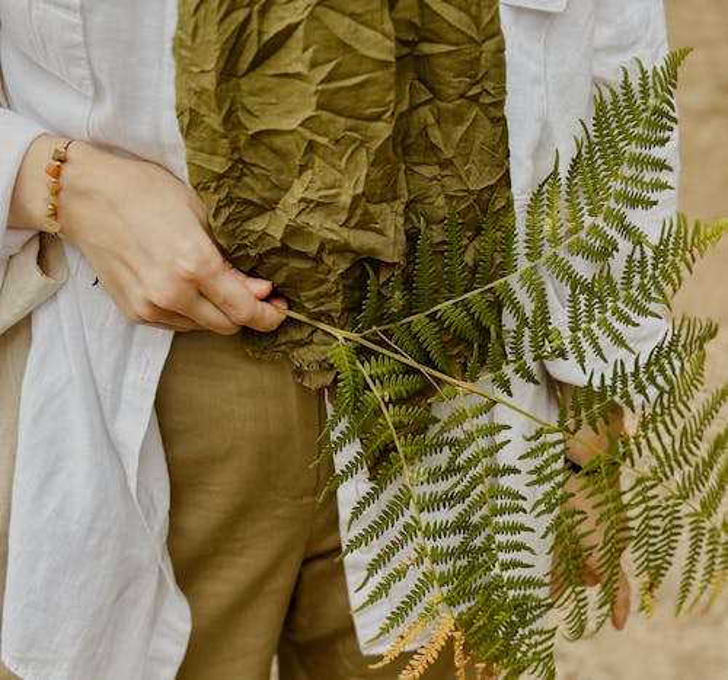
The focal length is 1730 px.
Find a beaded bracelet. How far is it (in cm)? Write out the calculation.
Location: (54, 187)
Endpoints: (50, 232), (69, 140)
Apparent span = sqrt((69 - 50)**2 + (232 - 140)**2) = 94 px
Physical span ~ 5.8 cm
Depth = focal length * physical span / apparent span = 1730 * 5.8 / 94 = 106.7 cm
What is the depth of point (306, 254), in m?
1.040
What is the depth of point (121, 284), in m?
1.081
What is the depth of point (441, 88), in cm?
102.1
